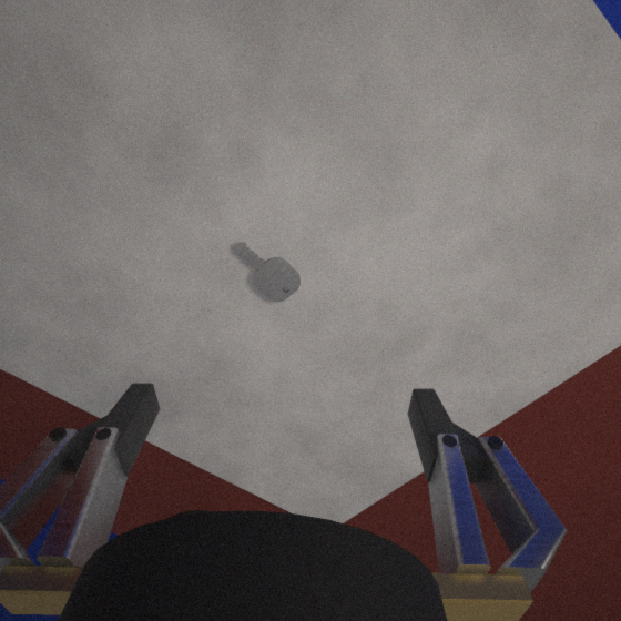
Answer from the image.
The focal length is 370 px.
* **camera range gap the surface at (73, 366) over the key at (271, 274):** 5 cm
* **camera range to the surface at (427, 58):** 16 cm
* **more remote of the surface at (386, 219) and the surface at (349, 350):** The surface at (349, 350)
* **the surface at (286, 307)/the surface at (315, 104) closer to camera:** The surface at (315, 104)
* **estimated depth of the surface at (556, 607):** 42 cm
